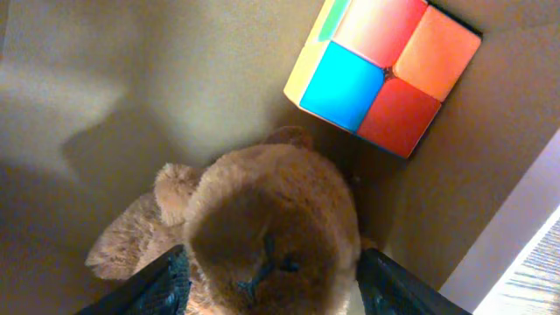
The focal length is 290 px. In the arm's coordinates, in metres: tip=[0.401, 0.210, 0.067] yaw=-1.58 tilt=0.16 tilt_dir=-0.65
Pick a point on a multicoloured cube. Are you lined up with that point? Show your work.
Multicoloured cube: pixel (385, 74)
Spot straight below the gripper: (276, 260)
Offset right in the image ~ 0.040 m
Offset up in the image ~ 0.059 m
Image right, in the arm's axes = (cos(yaw), sin(yaw)) = (cos(-1.58), sin(-1.58)) = (-0.009, -1.000)
Image up, in the arm's axes = (-sin(yaw), cos(yaw)) = (1.000, -0.009)
Move = offset right * image right + offset up * image up = 0.040 * (-0.009, -1.000) + 0.059 * (1.000, -0.009) = (0.059, -0.041) m
New position = tip + move = (0.401, 0.210) + (0.059, -0.041) = (0.460, 0.169) m
Length of the move = sqrt(0.059**2 + (-0.041)**2) = 0.072 m
Lined up (within 0.02 m)? 0.072 >= 0.02, so no
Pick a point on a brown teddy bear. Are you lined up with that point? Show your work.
Brown teddy bear: pixel (262, 219)
Spot straight below the gripper: (276, 260)
Offset right in the image ~ -0.004 m
Offset up in the image ~ 0.020 m
Image right, in the arm's axes = (cos(yaw), sin(yaw)) = (cos(-1.58), sin(-1.58)) = (-0.009, -1.000)
Image up, in the arm's axes = (-sin(yaw), cos(yaw)) = (1.000, -0.009)
Move = offset right * image right + offset up * image up = -0.004 * (-0.009, -1.000) + 0.020 * (1.000, -0.009) = (0.020, 0.004) m
New position = tip + move = (0.401, 0.210) + (0.020, 0.004) = (0.421, 0.214) m
Length of the move = sqrt(0.020**2 + 0.004**2) = 0.02040 m
Lined up (within 0.02 m)? 0.02040 >= 0.02, so no
